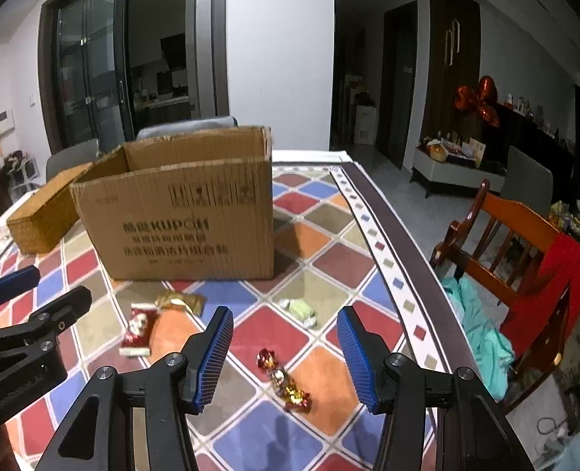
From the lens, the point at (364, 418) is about 0.161m away.
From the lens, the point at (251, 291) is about 0.279m away.
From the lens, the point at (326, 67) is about 1.139m away.
